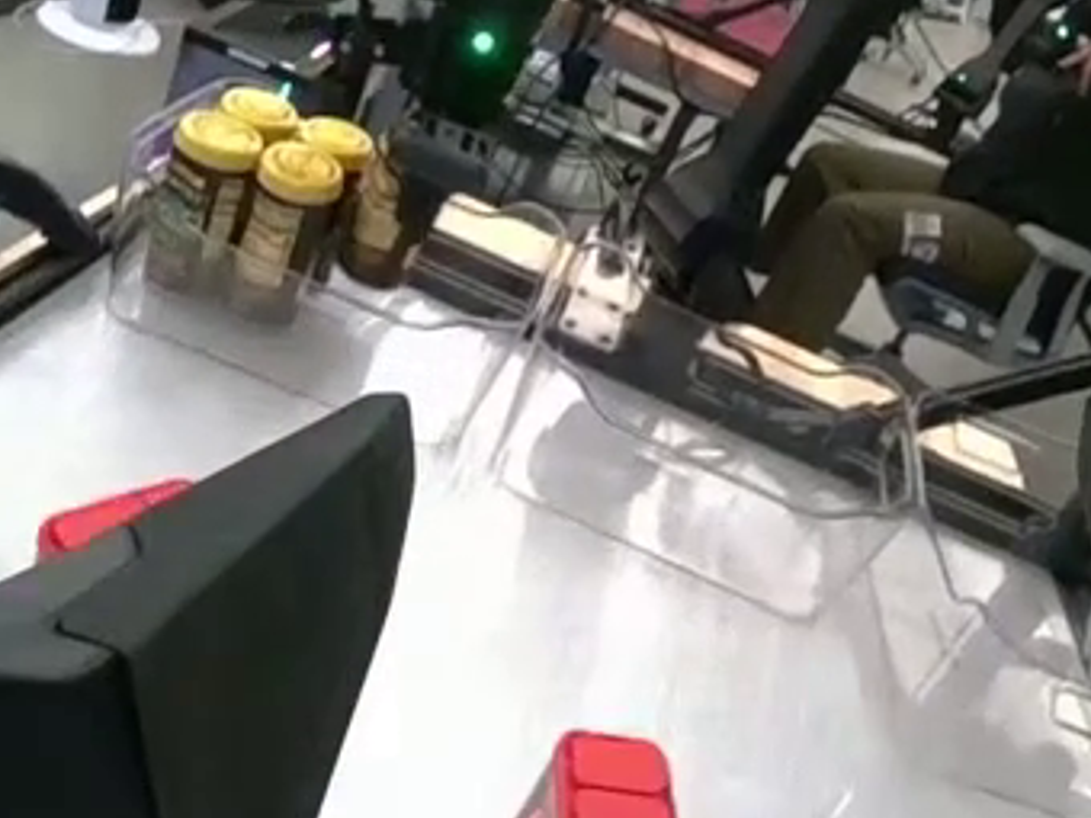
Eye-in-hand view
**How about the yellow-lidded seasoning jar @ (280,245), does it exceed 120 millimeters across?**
nope

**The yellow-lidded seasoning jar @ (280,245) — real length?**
11.4 centimeters

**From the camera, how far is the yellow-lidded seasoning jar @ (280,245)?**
63.4 centimeters

